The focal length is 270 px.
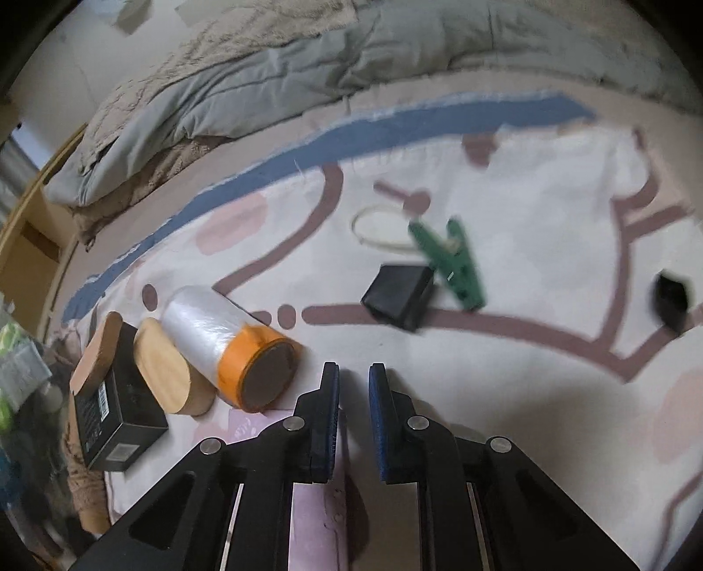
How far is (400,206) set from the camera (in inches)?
5.66

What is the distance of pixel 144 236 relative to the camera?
12.07 inches

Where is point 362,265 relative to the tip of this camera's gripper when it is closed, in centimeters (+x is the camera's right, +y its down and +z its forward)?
(0.3, -5.5, 1.4)

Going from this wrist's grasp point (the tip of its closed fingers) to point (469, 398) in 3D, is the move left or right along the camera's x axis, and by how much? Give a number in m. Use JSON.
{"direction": "right", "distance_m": 0.049}

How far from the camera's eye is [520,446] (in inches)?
3.46

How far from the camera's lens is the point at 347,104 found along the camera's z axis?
293mm

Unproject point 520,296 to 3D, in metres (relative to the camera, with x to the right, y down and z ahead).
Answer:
(0.081, -0.002, 0.114)

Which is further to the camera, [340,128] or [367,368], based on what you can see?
[340,128]

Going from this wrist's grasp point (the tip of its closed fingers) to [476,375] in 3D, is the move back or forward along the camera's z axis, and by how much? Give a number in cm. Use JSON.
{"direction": "back", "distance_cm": 2.1}

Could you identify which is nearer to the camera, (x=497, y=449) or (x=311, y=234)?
(x=497, y=449)

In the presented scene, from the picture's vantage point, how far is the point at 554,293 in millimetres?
108

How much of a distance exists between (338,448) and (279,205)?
146mm

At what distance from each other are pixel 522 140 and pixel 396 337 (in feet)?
0.504

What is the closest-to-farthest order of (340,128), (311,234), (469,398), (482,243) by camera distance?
(469,398) → (482,243) → (311,234) → (340,128)

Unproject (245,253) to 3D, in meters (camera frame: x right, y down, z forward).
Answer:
(-0.069, -0.031, 0.161)

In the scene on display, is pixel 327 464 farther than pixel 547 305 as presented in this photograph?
No

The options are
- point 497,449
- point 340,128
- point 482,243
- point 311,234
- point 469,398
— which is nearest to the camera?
point 497,449

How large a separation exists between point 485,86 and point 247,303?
359 millimetres

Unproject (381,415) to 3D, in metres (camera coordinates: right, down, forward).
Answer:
(0.009, 0.038, 0.084)

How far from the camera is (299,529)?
0.097 meters

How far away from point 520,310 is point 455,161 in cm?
9.4

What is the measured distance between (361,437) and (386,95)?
368 millimetres

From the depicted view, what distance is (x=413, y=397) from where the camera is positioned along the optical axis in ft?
0.373

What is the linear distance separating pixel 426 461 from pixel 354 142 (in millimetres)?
222

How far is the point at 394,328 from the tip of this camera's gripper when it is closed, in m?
0.030

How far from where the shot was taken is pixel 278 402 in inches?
5.16

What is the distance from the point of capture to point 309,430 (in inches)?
3.08
